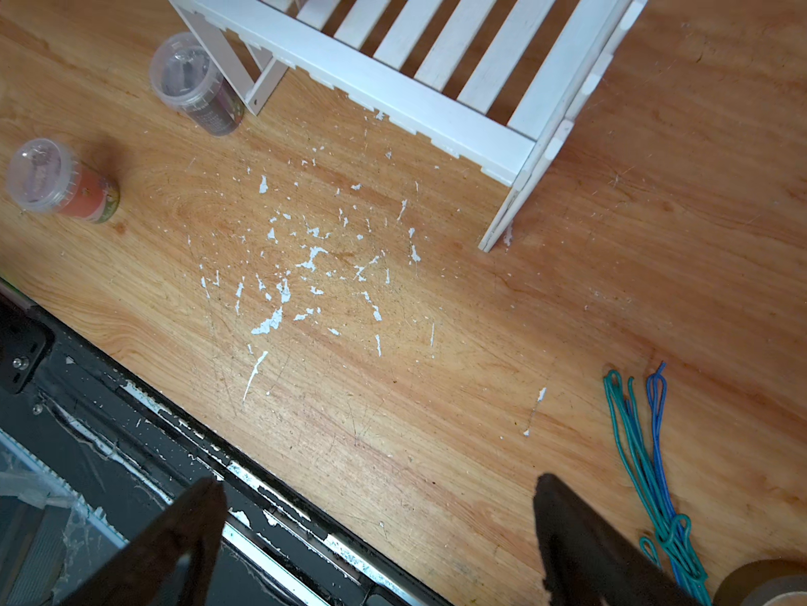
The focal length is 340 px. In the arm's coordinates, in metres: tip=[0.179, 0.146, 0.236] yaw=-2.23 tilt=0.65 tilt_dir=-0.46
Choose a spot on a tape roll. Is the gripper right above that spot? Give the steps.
Tape roll: at (762, 582)
Going straight down, the gripper lands at: (413, 403)
Error right in the image ~ 0.249 m
Error up in the image ~ -0.109 m
Image right, in the arm's axes = (cos(yaw), sin(yaw)) = (cos(-2.23), sin(-2.23)) = (-0.612, -0.790)
Image up, in the arm's axes = (-sin(yaw), cos(yaw)) = (0.790, -0.612)
Move = error right * image right + error up * image up = 0.249 * (-0.612, -0.790) + (-0.109) * (0.790, -0.612) = (-0.238, -0.130) m
Target = tip + move = (0.179, 0.146) + (-0.238, -0.130) = (-0.059, 0.016) m
Length of the move = sqrt((-0.238)**2 + (-0.130)**2) = 0.271 m
Lined up (within 0.02 m)? 0.271 >= 0.02, so no
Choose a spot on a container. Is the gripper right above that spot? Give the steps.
Container: at (190, 86)
Going straight down, the gripper lands at: (413, 403)
Error right in the image ~ -0.207 m
Error up in the image ~ 0.276 m
Image right, in the arm's axes = (cos(yaw), sin(yaw)) = (cos(-2.23), sin(-2.23)) = (-0.612, -0.790)
Image up, in the arm's axes = (-sin(yaw), cos(yaw)) = (0.790, -0.612)
Move = error right * image right + error up * image up = -0.207 * (-0.612, -0.790) + 0.276 * (0.790, -0.612) = (0.345, -0.005) m
Target = tip + move = (0.179, 0.146) + (0.345, -0.005) = (0.524, 0.141) m
Length of the move = sqrt(0.345**2 + (-0.005)**2) = 0.345 m
Lined up (within 0.02 m)? 0.345 >= 0.02, so no
